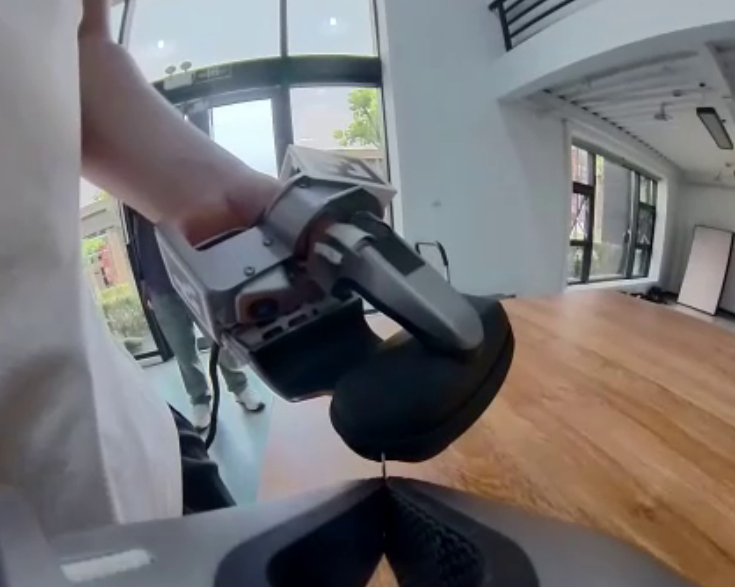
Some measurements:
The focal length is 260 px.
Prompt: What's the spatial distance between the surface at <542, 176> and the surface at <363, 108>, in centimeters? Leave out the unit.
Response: 201.0

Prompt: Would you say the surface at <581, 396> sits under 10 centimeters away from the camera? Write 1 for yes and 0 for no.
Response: 0

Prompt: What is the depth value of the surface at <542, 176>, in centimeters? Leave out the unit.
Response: 258.6

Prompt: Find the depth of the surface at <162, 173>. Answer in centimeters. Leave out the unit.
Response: 13.6

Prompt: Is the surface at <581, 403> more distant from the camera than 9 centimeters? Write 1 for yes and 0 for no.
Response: 1

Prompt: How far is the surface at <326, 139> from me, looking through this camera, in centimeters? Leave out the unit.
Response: 252.7

